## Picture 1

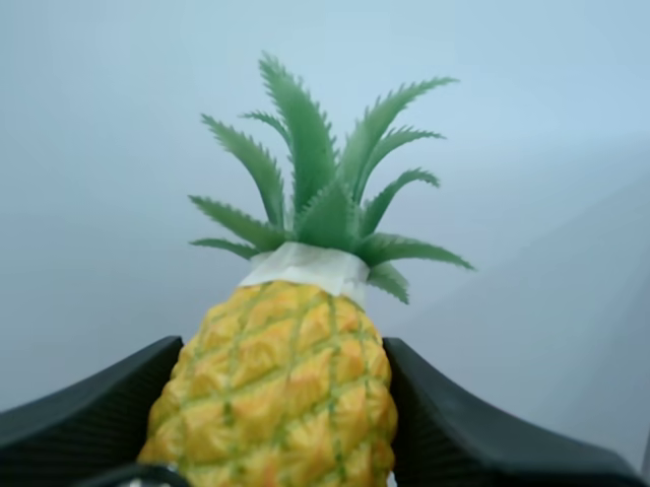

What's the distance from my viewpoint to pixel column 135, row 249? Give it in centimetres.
approx. 36 cm
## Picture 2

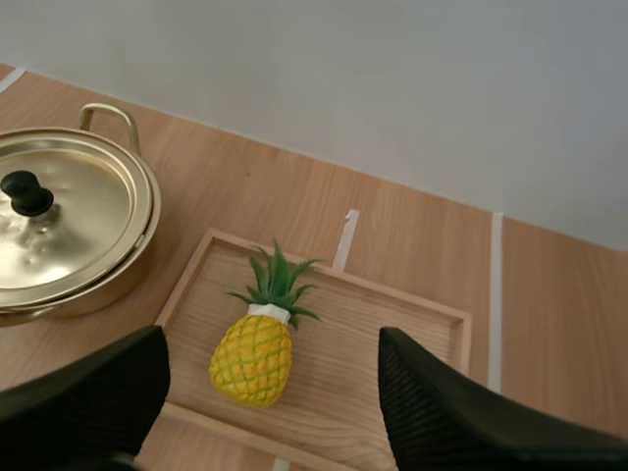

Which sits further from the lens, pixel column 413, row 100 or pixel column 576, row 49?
pixel column 413, row 100
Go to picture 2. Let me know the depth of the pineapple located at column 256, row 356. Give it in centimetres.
approx. 26 cm
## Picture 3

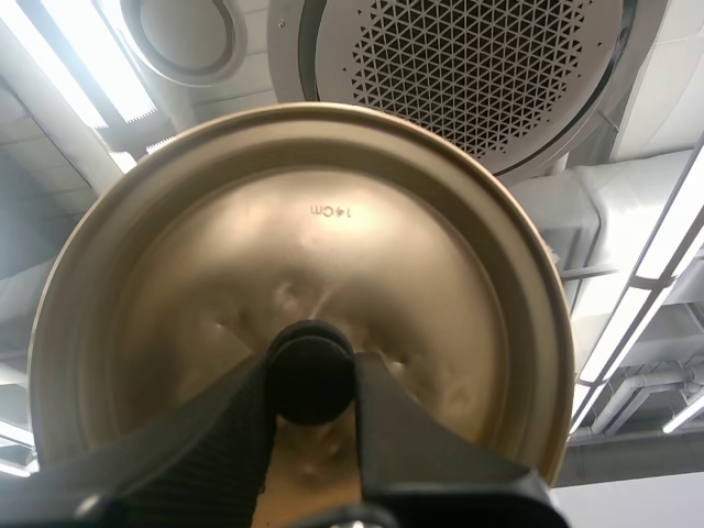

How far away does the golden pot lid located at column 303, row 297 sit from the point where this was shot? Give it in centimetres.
approx. 15 cm
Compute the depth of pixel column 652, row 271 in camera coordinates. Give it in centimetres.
approx. 178 cm
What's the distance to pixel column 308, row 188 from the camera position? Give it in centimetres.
approx. 15 cm
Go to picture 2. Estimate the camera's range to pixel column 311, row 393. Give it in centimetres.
approx. 31 cm
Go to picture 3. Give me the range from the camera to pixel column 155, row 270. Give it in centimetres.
approx. 14 cm
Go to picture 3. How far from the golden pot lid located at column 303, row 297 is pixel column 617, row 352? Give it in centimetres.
approx. 280 cm
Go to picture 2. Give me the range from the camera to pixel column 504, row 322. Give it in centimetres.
approx. 37 cm
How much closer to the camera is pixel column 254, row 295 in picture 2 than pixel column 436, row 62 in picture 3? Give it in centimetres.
72 cm
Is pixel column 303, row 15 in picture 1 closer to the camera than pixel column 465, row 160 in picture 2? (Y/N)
Y
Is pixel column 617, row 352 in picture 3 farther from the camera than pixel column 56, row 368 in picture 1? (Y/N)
Y
